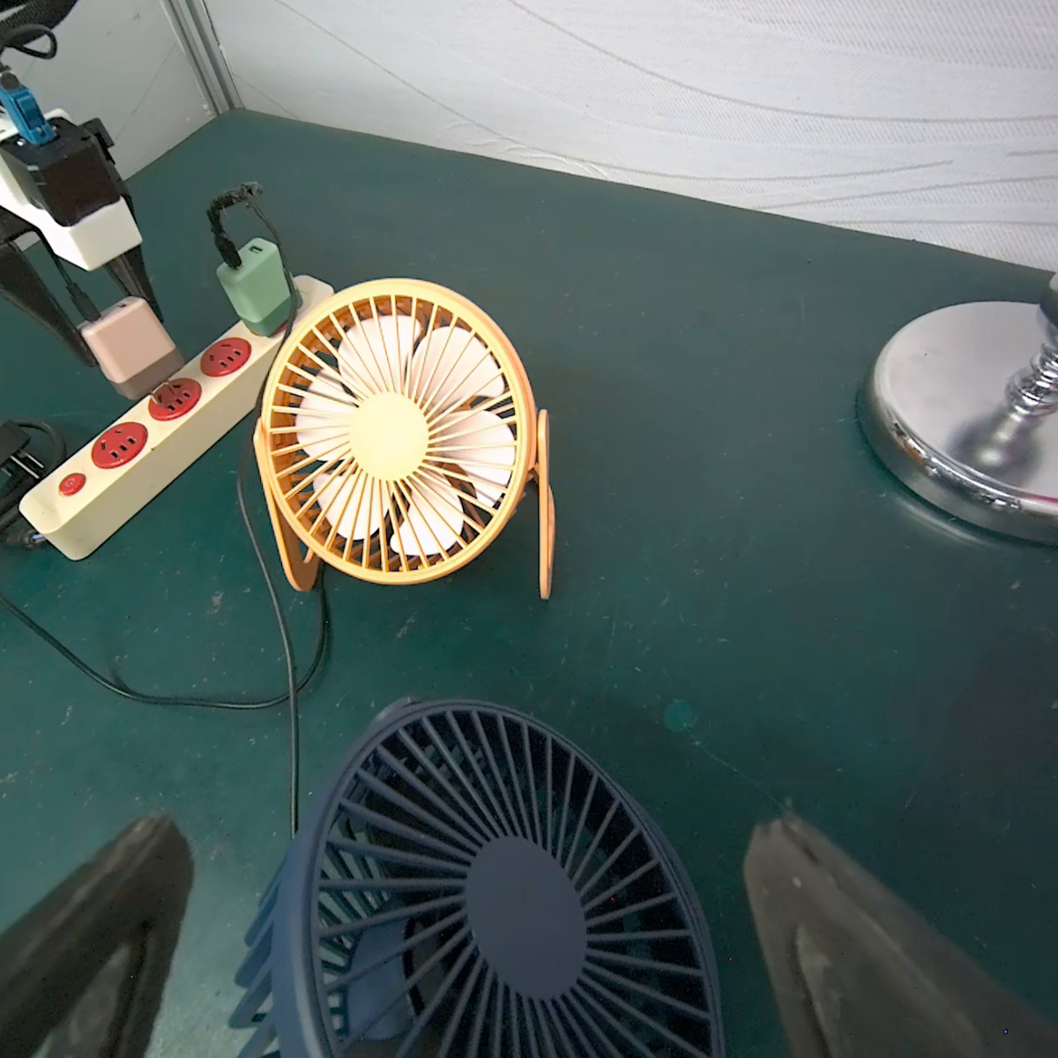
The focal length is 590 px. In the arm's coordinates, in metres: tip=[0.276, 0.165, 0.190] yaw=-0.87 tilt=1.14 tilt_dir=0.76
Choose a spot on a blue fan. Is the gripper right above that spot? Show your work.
Blue fan: pixel (480, 916)
Going straight down, the gripper lands at: (492, 924)
Error right in the image: about -0.004 m
Error up in the image: about 0.002 m
Image right, in the arm's axes = (cos(yaw), sin(yaw)) = (cos(-0.87), sin(-0.87)) = (0.645, -0.764)
Image up, in the arm's axes = (-sin(yaw), cos(yaw)) = (0.764, 0.645)
Move = error right * image right + error up * image up = -0.004 * (0.645, -0.764) + 0.002 * (0.764, 0.645) = (-0.001, 0.004) m
Goal = tip + move = (0.276, 0.165) + (-0.001, 0.004) = (0.275, 0.169) m
Distance to move = sqrt((-0.001)^2 + 0.004^2) = 0.004 m
Lined up (within 0.02 m)? 0.004 < 0.02, so yes
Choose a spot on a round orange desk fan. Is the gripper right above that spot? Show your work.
Round orange desk fan: pixel (405, 428)
Going straight down, the gripper lands at: (492, 924)
Error right in the image: about -0.037 m
Error up in the image: about 0.189 m
Image right, in the arm's axes = (cos(yaw), sin(yaw)) = (cos(-0.87), sin(-0.87)) = (0.645, -0.764)
Image up, in the arm's axes = (-sin(yaw), cos(yaw)) = (0.764, 0.645)
Move = error right * image right + error up * image up = -0.037 * (0.645, -0.764) + 0.189 * (0.764, 0.645) = (0.121, 0.150) m
Goal = tip + move = (0.276, 0.165) + (0.121, 0.150) = (0.397, 0.315) m
Distance to move = sqrt(0.121^2 + 0.150^2) = 0.193 m
Lined up (within 0.02 m)? 0.193 >= 0.02, so no
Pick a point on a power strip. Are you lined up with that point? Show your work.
Power strip: pixel (140, 453)
Going straight down, the gripper lands at: (492, 924)
Error right in the image: about -0.228 m
Error up in the image: about 0.251 m
Image right, in the arm's axes = (cos(yaw), sin(yaw)) = (cos(-0.87), sin(-0.87)) = (0.645, -0.764)
Image up, in the arm's axes = (-sin(yaw), cos(yaw)) = (0.764, 0.645)
Move = error right * image right + error up * image up = -0.228 * (0.645, -0.764) + 0.251 * (0.764, 0.645) = (0.045, 0.336) m
Goal = tip + move = (0.276, 0.165) + (0.045, 0.336) = (0.321, 0.501) m
Distance to move = sqrt(0.045^2 + 0.336^2) = 0.339 m
Lined up (within 0.02 m)? 0.339 >= 0.02, so no
